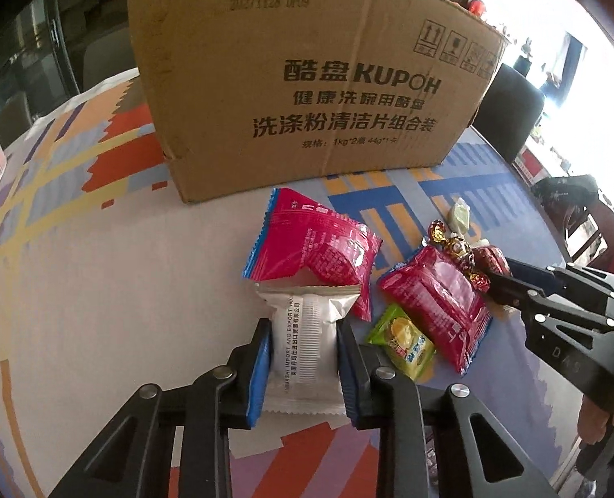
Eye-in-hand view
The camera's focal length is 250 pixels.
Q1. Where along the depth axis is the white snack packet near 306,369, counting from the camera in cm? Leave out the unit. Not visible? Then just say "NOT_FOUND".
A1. 10

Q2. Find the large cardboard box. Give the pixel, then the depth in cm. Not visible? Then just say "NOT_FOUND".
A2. 306,87, 11 centimeters

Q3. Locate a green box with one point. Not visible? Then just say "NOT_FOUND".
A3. NOT_FOUND

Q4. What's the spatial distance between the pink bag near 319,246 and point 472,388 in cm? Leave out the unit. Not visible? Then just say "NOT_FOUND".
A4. 13

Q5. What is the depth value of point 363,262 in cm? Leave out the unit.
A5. 12

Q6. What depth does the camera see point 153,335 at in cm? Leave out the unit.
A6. 12

